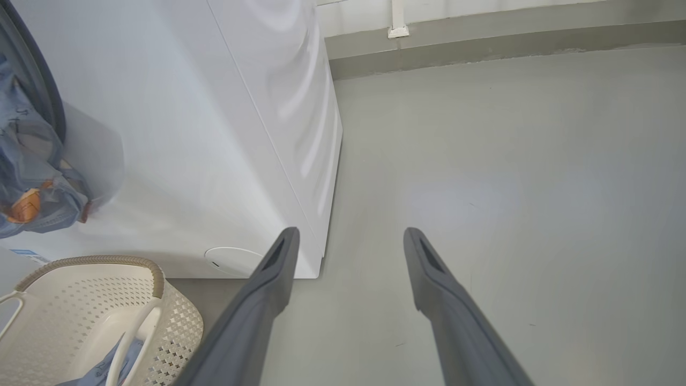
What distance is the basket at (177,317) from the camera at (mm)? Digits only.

348

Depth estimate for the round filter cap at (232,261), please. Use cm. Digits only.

39.5

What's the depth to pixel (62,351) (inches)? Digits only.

15.8

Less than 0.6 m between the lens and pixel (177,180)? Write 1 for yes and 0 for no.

1

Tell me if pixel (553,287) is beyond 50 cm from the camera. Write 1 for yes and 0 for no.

0

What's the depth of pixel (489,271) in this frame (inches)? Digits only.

15.3

